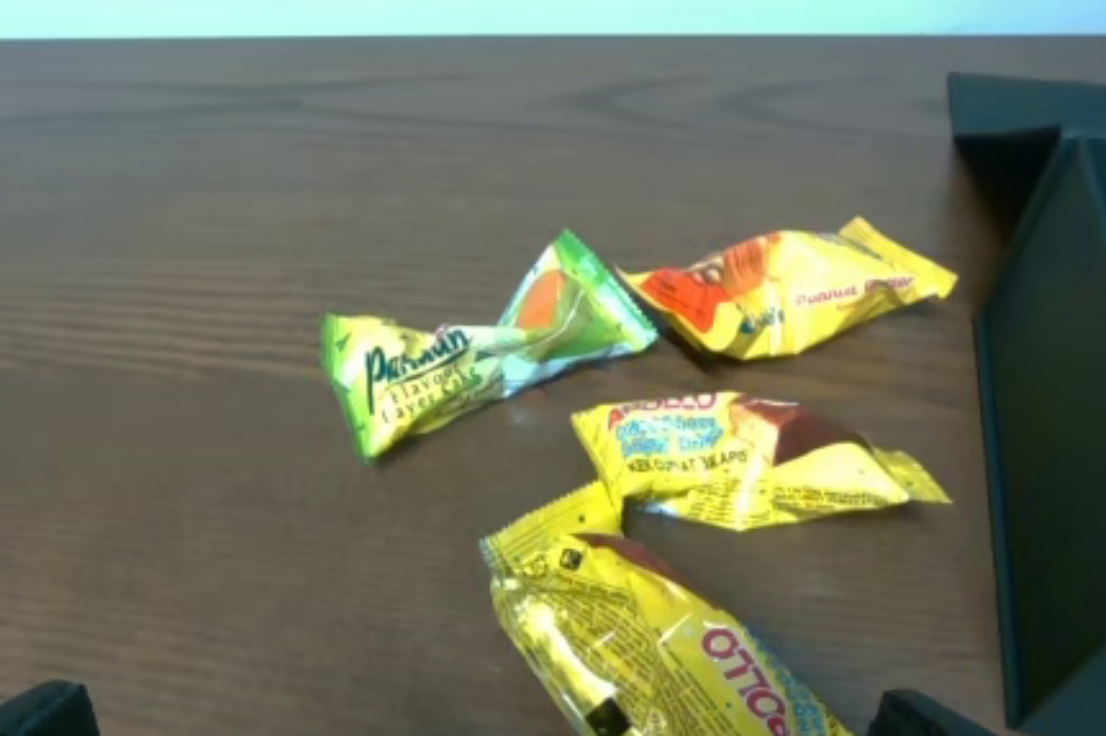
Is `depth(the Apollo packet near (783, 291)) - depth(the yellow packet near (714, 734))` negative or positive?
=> positive
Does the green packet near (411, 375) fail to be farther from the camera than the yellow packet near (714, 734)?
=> no
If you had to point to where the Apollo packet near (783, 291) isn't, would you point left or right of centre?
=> left
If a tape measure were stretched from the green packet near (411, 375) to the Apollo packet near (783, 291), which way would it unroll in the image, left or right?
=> right
